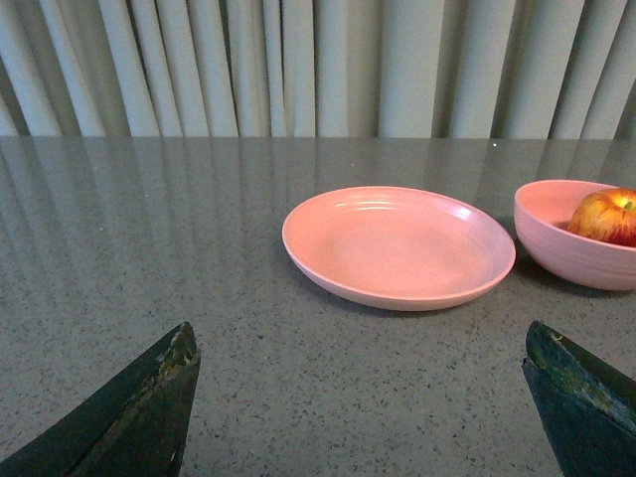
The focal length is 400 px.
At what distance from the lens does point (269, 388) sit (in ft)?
0.746

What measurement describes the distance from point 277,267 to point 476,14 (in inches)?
21.89

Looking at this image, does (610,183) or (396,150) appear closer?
(610,183)

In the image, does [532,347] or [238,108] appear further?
[238,108]

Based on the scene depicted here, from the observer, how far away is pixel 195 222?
0.418 meters

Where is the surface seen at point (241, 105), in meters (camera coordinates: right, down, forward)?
(-0.132, -0.241, 0.690)

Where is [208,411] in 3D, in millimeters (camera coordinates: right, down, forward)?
(-59, 91, 213)

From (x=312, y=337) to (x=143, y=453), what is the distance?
192 millimetres

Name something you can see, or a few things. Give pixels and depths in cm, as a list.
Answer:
- plate (397,249): 35.8 cm
- bowl (576,253): 27.9 cm

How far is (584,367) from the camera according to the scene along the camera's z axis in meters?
0.080

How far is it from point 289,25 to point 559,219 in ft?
1.582

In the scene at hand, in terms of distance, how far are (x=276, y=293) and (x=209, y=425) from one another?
11.9cm

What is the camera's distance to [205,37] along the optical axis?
623mm

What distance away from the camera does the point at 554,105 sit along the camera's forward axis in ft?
2.283

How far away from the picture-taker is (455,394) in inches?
8.82

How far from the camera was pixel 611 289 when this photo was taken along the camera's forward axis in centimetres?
31.4

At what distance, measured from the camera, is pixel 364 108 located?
71.7 cm

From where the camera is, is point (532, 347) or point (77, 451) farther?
point (532, 347)
